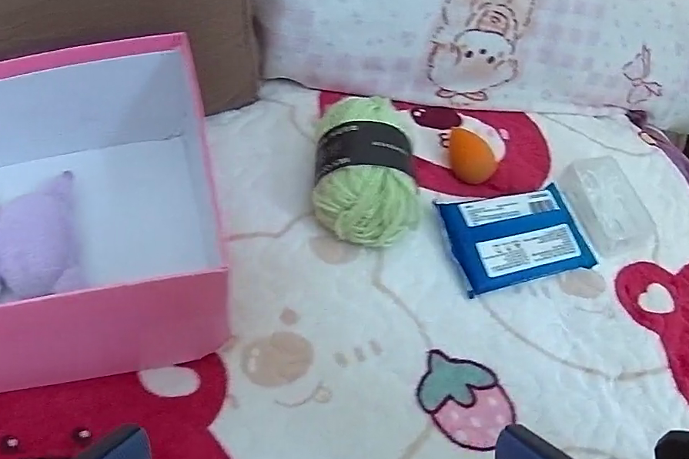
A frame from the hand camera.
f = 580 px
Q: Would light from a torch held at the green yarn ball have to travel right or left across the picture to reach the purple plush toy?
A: left
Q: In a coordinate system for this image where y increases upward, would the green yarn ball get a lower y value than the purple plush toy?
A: no
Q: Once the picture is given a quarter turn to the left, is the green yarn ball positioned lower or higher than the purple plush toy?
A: higher
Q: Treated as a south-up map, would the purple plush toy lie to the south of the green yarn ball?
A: no
